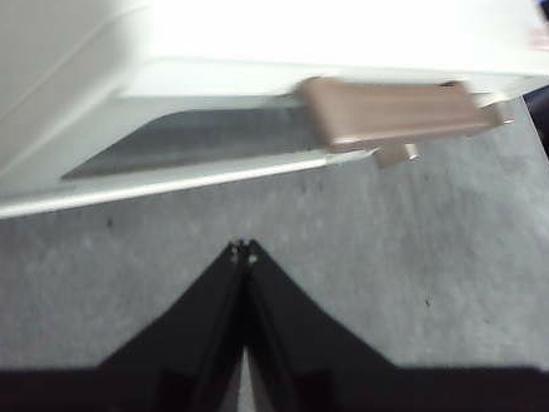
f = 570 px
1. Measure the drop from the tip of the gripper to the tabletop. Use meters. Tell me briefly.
The tips are 0.207 m up.
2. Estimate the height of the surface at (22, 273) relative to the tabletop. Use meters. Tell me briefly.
Its height is 0.000 m.
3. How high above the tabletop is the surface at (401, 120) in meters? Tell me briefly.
Its height is 0.191 m.
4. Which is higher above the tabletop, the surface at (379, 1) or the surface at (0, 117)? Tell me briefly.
The surface at (379, 1) is higher.
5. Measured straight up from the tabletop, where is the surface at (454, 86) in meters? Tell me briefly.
Its height is 0.189 m.
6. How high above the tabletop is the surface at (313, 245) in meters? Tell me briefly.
Its height is 0.000 m.
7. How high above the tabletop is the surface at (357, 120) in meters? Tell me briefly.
It's 0.191 m up.
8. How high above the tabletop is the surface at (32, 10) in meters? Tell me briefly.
Its height is 0.159 m.
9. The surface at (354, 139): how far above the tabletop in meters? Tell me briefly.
Its height is 0.190 m.
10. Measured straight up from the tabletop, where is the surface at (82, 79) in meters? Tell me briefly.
It's 0.174 m up.
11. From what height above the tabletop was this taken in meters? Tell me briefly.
The camera is at 0.298 m.
